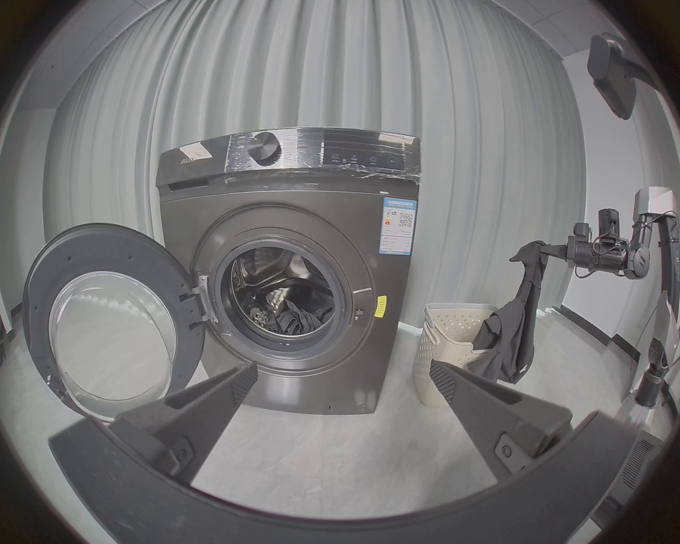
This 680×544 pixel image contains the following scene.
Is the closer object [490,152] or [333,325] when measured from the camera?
[333,325]

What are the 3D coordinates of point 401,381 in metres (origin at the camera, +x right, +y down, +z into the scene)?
(0.279, 0.491, 0.732)

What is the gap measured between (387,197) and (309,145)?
176 millimetres

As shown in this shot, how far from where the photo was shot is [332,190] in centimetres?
32.3

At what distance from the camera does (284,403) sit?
539 mm

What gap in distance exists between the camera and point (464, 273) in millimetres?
993

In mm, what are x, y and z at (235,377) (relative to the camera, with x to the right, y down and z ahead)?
(-50, 50, 73)

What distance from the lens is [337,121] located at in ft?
2.373

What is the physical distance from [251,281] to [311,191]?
0.526 metres

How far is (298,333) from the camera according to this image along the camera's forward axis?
0.595 metres

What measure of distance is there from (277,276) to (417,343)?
33.14 inches

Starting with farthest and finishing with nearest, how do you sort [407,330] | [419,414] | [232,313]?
[407,330] > [419,414] > [232,313]

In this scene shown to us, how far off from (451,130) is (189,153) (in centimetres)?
108.7

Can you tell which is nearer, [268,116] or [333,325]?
[333,325]

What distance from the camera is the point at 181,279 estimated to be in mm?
330

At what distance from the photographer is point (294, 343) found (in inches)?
20.70

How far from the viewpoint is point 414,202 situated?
0.333 m

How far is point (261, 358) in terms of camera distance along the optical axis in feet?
1.539

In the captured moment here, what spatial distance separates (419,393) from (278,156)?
91.3cm

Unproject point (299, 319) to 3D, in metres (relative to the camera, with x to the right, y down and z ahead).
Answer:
(-0.138, 0.163, 0.611)

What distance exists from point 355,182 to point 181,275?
416mm

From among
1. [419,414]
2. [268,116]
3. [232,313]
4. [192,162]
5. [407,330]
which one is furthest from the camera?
[407,330]

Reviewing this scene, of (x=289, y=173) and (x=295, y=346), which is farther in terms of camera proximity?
(x=295, y=346)
